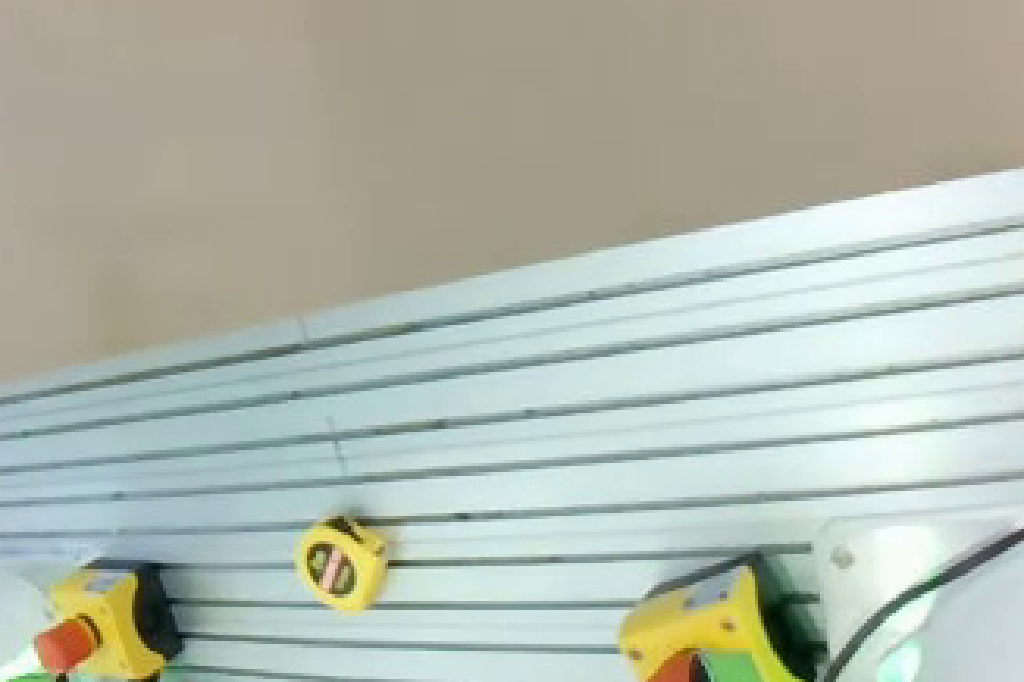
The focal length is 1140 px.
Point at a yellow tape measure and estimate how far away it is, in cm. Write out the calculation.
Position in the image: (346, 558)
Opposite edges: (300, 542), (381, 583)
Size in pixels = √((381 - 300)² + (583 - 542)²) = 91 px
Physical size ≈ 6.0 cm
Depth = focal length · physical size / size in pixels = 1140 · 6.0 / 91 = 75.2 cm
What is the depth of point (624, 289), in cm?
57.3
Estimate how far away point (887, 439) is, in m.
0.516
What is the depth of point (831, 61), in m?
0.352
